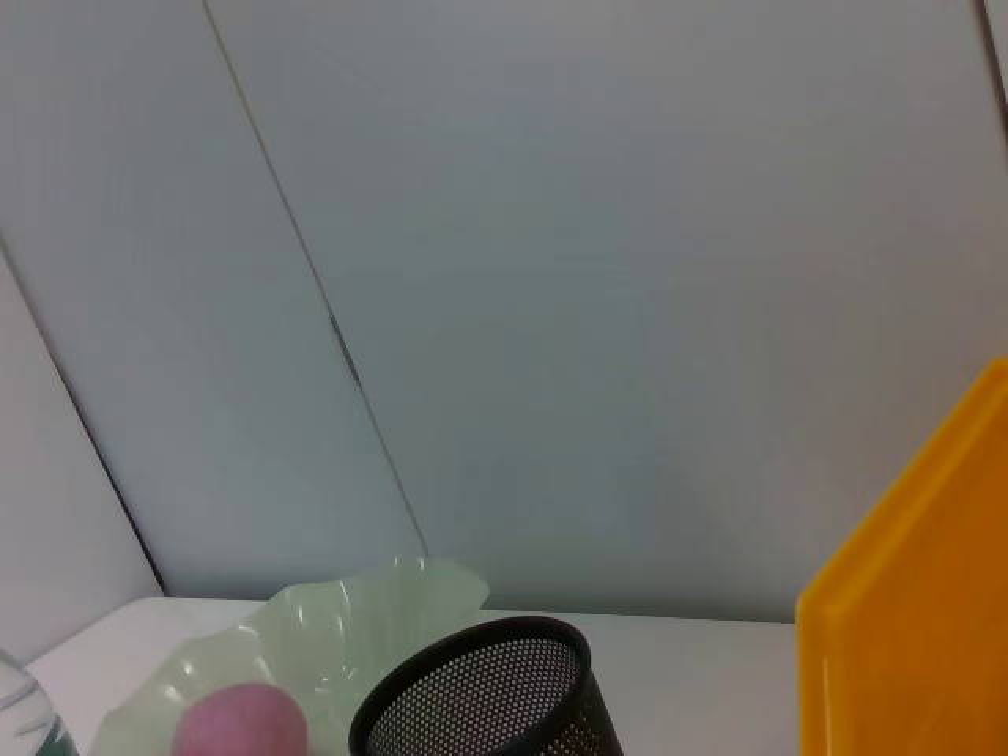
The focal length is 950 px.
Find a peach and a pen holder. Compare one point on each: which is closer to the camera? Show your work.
Peach: pixel (241, 726), depth ≈ 46.2 cm
Pen holder: pixel (490, 693), depth ≈ 35.3 cm
Comparison: 35.3 < 46.2
Closer: pen holder
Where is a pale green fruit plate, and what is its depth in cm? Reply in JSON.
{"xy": [370, 622], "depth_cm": 58.3}
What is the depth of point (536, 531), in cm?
58.0
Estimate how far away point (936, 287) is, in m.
0.39
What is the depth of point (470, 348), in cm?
55.2
